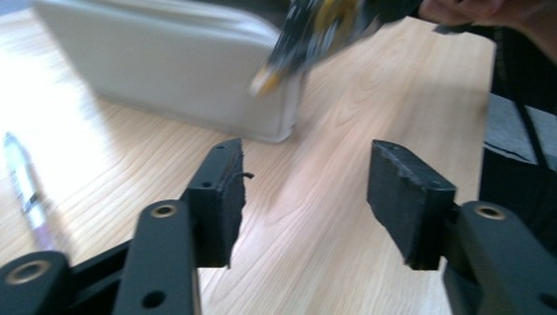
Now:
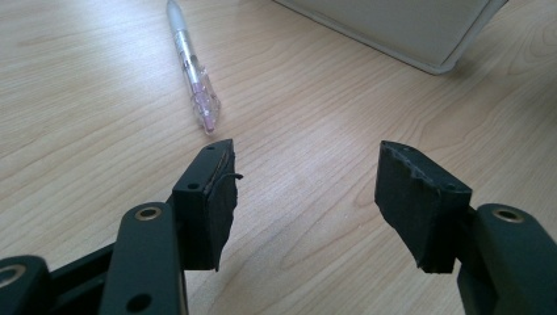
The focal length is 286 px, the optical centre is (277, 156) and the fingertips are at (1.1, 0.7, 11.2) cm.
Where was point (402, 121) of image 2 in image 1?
[253, 195]
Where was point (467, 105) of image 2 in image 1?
[305, 165]
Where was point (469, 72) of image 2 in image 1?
[306, 132]
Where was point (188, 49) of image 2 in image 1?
[31, 186]
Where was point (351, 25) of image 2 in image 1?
[197, 117]
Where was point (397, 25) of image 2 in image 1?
[231, 113]
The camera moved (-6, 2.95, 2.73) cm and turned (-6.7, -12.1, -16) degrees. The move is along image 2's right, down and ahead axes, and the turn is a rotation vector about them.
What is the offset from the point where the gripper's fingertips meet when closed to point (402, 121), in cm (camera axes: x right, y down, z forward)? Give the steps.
Same point in image 1: (253, 195)
Lens distortion: small
Corrected for the turn = (253, 195) rotated by (6.7, 12.1, 16) degrees = (308, 162)
Disparity in x = 308 - 402 = -94 px
Pixels from centre = 308 - 277 = 31 px
Depth = (focal length * move right - pixels from centre * move ahead) / disparity = (286 * (-6) - 31 * 2.73) / (-94) = (-1716 - 84.63) / (-94) = -1800.63 / (-94) = 19.2 cm
Right of the camera: about 8.5 cm
Down from the camera: about -2.4 cm
From the fingertips = (right, down, depth) - fingertips = (8.5, -2.4, 19.2) - (1.1, 0.7, 11.2) = (7.4, -3.1, 8.0) cm
Between the fingers? no
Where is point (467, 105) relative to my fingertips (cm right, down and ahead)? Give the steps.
Same point in image 1: (305, 165)
Lens distortion: small
Corrected for the turn = (305, 165) rotated by (6.7, 12.1, 16) degrees = (369, 148)
Disparity in x = 369 - 467 = -98 px
Pixels from centre = 369 - 277 = 92 px
Depth = (focal length * move right - pixels from centre * move ahead) / disparity = (286 * (-6) - 92 * 2.73) / (-98) = (-1716 - 251.16) / (-98) = -1967.16 / (-98) = 20.1 cm
Right of the camera: about 13.5 cm
Down from the camera: about -3.7 cm
From the fingertips = (right, down, depth) - fingertips = (13.5, -3.7, 20.1) - (1.1, 0.7, 11.2) = (12.4, -4.4, 8.9) cm
Between the fingers? no
